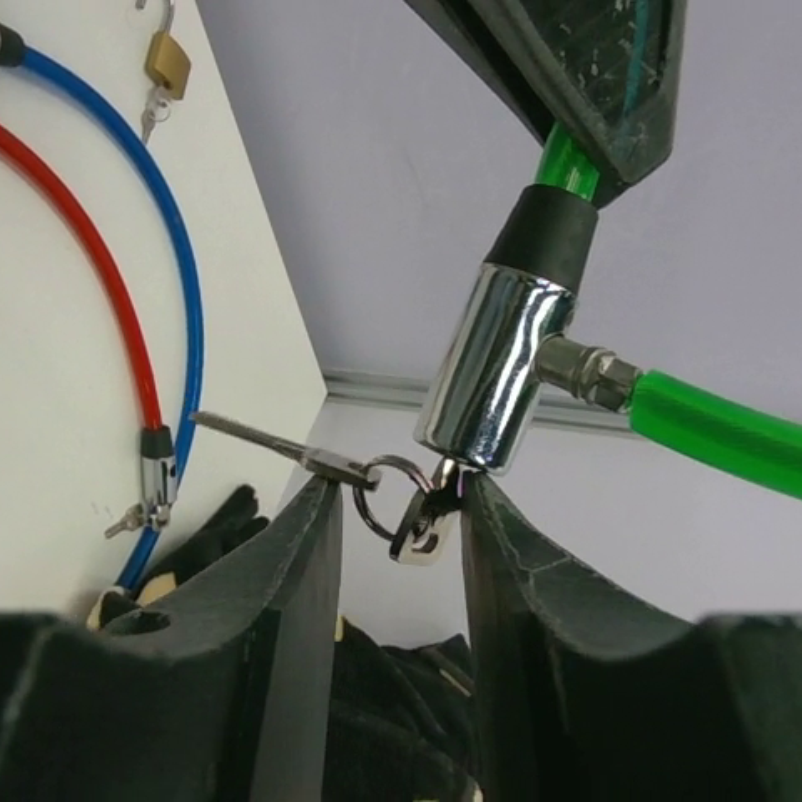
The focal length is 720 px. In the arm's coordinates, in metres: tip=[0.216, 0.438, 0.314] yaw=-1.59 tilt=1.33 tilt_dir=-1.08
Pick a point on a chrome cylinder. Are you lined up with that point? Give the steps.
Chrome cylinder: pixel (483, 393)
Spot straight below the gripper: (401, 484)
Error right in the image ~ 0.004 m
Error up in the image ~ 0.020 m
Image right, in the arm's axes = (cos(yaw), sin(yaw)) = (cos(-1.59), sin(-1.59)) = (-0.019, -1.000)
Image up, in the arm's axes = (-sin(yaw), cos(yaw)) = (1.000, -0.019)
Move = error right * image right + error up * image up = 0.004 * (-0.019, -1.000) + 0.020 * (1.000, -0.019) = (0.020, -0.004) m
New position = tip + move = (0.216, 0.438) + (0.020, -0.004) = (0.236, 0.434) m
Distance to move = sqrt(0.020**2 + (-0.004)**2) = 0.02040 m
Lined up (within 0.02 m)? 0.02040 >= 0.02, so no
